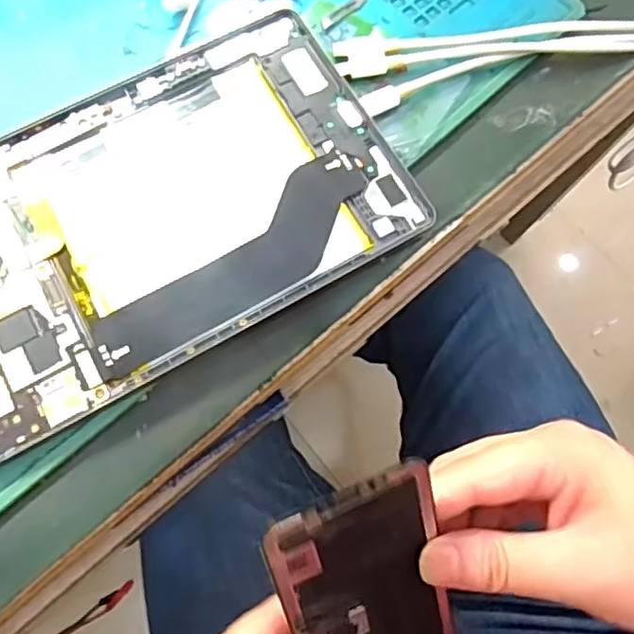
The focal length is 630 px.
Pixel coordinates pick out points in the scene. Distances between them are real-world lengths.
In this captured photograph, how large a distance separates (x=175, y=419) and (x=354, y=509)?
3.02 inches

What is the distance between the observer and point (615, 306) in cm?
108.8

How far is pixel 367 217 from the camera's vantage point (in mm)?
267

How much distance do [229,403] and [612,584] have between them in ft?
0.502

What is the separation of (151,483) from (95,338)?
2.39 inches

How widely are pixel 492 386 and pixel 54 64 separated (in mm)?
413

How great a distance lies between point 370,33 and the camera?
0.961 feet

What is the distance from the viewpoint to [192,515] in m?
0.518

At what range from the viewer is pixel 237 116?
0.277m

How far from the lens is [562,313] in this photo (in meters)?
1.092

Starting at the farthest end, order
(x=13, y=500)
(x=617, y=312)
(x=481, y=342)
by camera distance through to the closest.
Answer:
1. (x=617, y=312)
2. (x=481, y=342)
3. (x=13, y=500)

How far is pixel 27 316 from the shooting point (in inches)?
9.87

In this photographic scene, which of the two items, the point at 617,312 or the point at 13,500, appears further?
the point at 617,312

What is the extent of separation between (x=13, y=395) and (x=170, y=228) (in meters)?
0.090

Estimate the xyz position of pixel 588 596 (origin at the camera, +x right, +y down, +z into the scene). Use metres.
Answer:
(0.098, 0.100, 0.241)

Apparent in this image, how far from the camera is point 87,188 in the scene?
0.265 m

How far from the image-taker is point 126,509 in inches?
9.82

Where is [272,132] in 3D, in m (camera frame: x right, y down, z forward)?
(-0.020, -0.083, 0.276)

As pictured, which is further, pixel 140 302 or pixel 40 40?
pixel 40 40

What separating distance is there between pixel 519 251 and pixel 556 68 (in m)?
0.859

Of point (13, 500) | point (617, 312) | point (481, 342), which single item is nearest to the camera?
point (13, 500)

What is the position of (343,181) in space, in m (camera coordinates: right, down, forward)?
(0.011, -0.059, 0.270)
